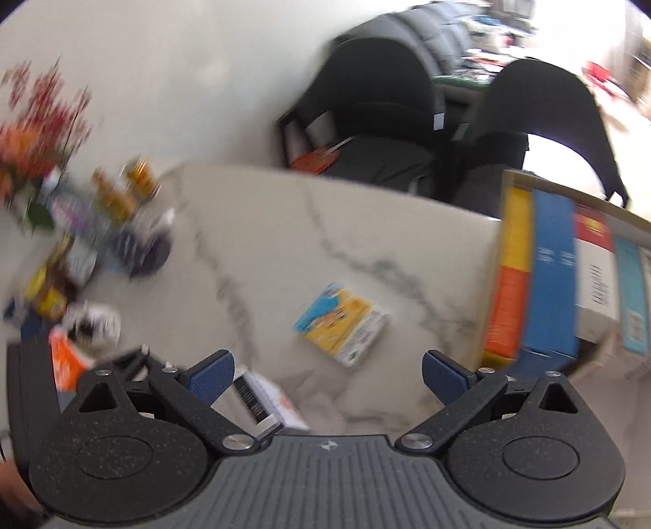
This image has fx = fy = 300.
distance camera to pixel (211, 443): 56 millimetres
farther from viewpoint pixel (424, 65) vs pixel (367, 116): Pixel (367, 116)
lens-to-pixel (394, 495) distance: 42 millimetres
